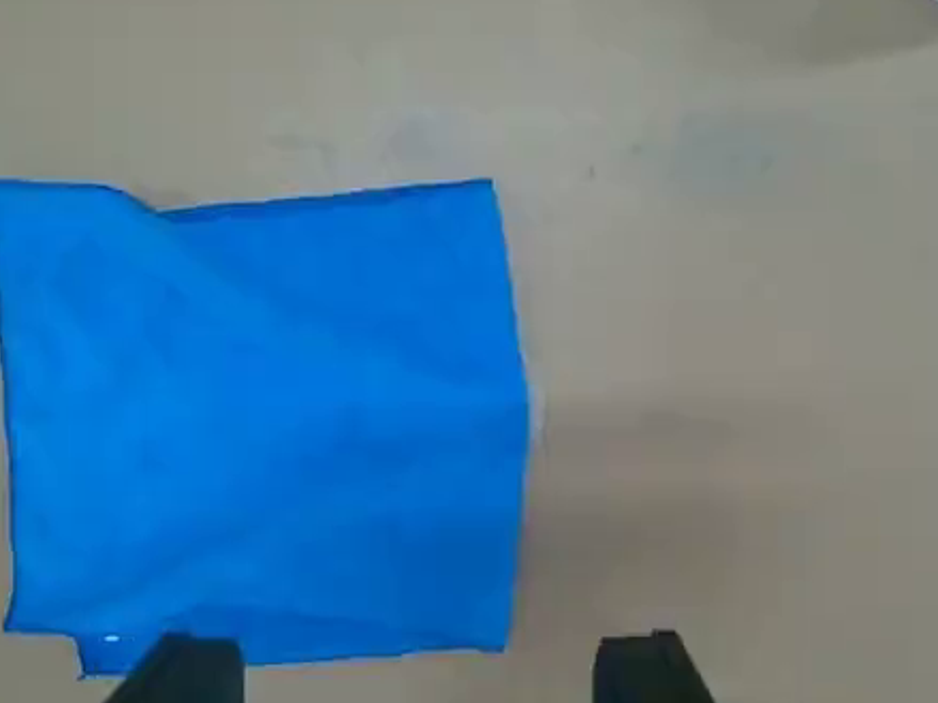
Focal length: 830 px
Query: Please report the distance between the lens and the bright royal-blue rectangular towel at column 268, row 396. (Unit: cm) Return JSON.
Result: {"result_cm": 60.0}
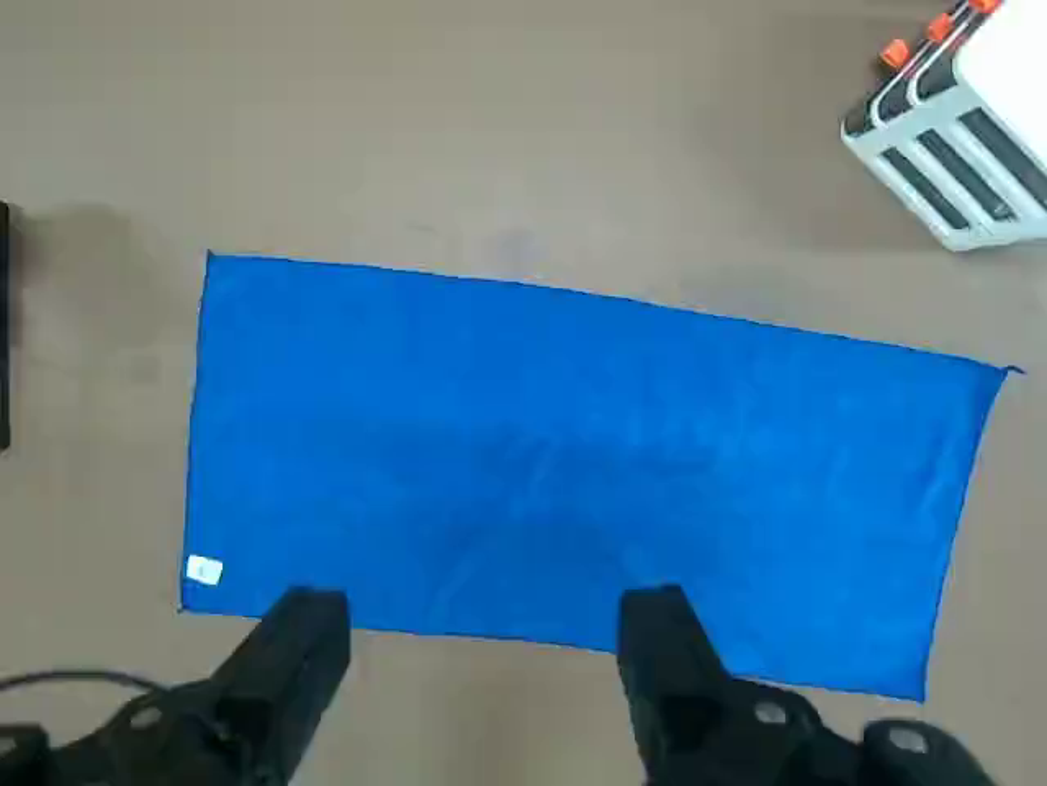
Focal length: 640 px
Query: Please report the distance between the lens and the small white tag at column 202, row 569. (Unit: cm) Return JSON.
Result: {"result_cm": 60.3}
